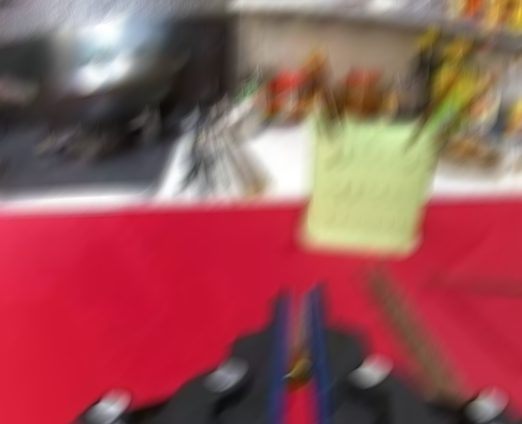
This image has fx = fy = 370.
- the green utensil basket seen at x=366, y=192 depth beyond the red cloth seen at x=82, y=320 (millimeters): 77
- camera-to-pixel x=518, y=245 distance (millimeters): 422
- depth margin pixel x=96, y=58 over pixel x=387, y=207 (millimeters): 393
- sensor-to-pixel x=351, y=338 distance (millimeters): 90
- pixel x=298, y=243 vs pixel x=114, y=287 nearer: pixel x=114, y=287
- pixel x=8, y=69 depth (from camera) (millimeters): 763
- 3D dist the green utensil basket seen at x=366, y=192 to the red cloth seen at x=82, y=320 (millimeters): 322
